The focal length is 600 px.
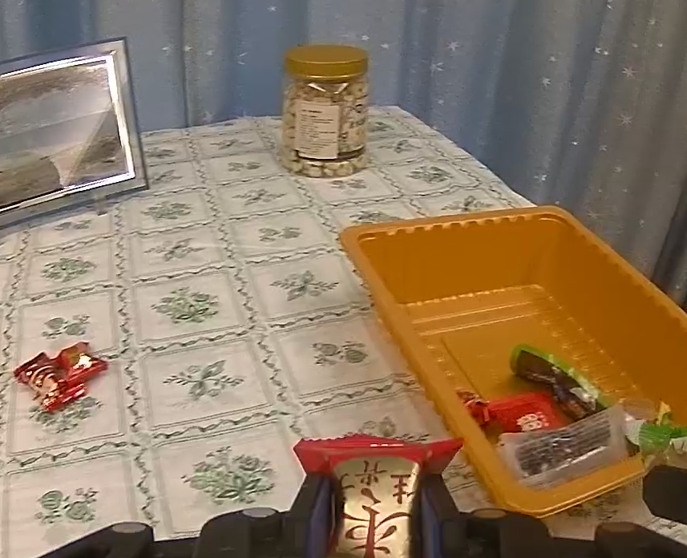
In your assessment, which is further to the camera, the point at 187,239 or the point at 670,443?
the point at 187,239

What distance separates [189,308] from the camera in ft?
1.534

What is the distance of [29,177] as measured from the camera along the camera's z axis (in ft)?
1.824

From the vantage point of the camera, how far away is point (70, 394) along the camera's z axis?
0.374 m

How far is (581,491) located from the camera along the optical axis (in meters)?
0.257

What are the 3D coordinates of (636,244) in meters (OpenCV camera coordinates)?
(0.717, -0.097, 1.355)

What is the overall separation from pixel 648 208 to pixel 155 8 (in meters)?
1.148

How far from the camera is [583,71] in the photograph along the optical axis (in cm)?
107.4

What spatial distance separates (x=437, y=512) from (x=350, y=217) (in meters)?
0.497

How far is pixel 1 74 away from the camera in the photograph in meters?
0.520

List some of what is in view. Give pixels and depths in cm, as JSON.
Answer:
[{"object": "red packet", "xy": [375, 540], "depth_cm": 12.9}]

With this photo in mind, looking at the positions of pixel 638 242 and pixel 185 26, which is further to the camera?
pixel 638 242

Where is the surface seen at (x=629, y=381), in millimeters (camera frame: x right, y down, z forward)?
(217, 74, 414)

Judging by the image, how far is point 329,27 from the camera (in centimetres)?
86.7

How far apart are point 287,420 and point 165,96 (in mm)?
597

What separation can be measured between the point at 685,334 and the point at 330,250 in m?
0.310

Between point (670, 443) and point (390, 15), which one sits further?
point (390, 15)

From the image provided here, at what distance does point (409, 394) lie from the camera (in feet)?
1.305
